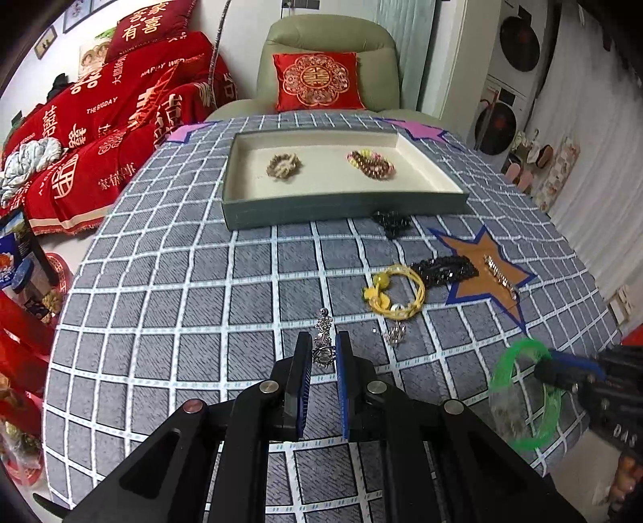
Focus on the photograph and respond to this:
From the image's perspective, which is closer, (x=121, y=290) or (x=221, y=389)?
(x=221, y=389)

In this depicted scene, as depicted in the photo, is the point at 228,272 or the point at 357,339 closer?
the point at 357,339

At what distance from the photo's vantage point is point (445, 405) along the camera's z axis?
0.217 feet

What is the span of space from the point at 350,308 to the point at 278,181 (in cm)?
19.3

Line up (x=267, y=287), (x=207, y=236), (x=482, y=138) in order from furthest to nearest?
(x=482, y=138) > (x=207, y=236) > (x=267, y=287)

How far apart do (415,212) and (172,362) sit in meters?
0.28

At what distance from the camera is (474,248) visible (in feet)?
0.82

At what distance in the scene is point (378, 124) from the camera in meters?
0.52

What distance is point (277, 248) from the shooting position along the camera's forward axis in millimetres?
221

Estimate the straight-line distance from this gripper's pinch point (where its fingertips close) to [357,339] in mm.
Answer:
51

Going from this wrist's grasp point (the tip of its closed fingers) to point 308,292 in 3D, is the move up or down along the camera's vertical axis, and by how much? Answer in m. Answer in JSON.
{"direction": "up", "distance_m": 0.021}

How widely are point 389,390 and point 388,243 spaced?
180 millimetres

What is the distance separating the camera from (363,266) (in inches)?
8.54

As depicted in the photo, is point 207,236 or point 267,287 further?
point 207,236

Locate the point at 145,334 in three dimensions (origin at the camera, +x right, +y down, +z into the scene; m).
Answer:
(-0.143, 0.047, 0.157)

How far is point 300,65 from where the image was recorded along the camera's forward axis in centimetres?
85.4

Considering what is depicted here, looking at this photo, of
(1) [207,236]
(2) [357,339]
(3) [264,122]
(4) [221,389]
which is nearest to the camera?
(4) [221,389]

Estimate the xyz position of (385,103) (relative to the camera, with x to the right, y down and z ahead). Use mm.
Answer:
(327, -917, 1067)

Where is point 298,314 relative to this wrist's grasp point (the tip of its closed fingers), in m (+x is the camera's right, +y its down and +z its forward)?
(-0.019, -0.005, 0.053)

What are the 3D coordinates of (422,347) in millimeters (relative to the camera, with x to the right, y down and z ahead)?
(74, 55, 172)

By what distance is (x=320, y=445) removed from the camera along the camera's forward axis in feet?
0.41

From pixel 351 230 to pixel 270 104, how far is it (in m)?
1.03

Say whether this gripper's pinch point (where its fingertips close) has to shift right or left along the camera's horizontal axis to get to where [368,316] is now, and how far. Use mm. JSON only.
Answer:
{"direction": "right", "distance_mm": 34}

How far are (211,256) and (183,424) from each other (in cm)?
17.9

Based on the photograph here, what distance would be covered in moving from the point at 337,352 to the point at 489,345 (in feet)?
0.52

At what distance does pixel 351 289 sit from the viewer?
0.20 meters

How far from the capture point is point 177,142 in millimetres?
399
